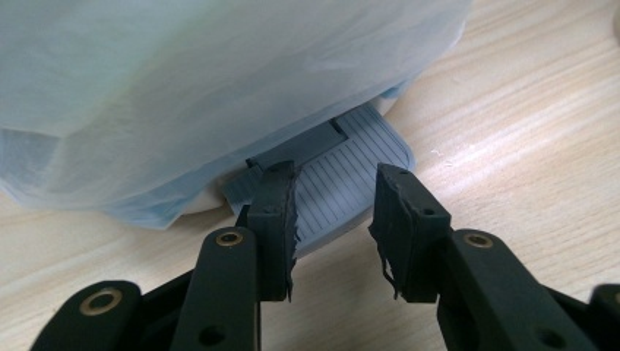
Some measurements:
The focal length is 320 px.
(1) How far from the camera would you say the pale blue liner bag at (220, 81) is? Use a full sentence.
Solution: Seen from the camera, the pale blue liner bag at (220, 81) lies at a depth of 2.5 inches.
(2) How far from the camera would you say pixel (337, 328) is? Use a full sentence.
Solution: Seen from the camera, pixel (337, 328) lies at a depth of 3.9 inches.
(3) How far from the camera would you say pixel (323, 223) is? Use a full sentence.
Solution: Seen from the camera, pixel (323, 223) lies at a depth of 4.3 inches.
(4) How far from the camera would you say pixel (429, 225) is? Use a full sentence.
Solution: Seen from the camera, pixel (429, 225) lies at a depth of 2.6 inches.
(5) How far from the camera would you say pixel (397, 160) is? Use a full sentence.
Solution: Seen from the camera, pixel (397, 160) lies at a depth of 4.6 inches.
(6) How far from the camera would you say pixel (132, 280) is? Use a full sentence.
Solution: Seen from the camera, pixel (132, 280) lies at a depth of 4.7 inches.
